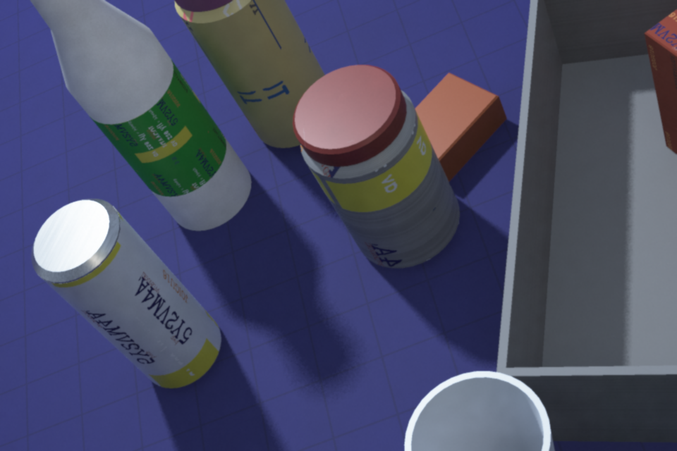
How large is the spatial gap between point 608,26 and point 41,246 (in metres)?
0.36

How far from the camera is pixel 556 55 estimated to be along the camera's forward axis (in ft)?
2.25

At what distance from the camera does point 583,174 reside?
0.65m

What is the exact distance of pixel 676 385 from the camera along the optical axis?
1.612 ft

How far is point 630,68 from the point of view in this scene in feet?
2.23

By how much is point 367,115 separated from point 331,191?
2.03 inches

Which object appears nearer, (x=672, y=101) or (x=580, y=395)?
(x=580, y=395)

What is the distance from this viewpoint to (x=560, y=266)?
2.028 ft

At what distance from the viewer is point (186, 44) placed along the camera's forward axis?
0.85 meters

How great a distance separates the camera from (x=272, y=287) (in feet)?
2.25

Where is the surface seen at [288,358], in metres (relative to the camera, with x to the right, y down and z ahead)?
(-0.030, 0.079, 0.652)

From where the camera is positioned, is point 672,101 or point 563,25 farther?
point 563,25

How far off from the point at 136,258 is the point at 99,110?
104 mm

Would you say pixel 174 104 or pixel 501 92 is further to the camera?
pixel 501 92

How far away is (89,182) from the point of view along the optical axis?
800mm

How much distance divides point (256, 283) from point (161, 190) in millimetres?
86

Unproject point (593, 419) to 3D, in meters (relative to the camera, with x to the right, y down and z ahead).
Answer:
(0.124, 0.095, 0.535)
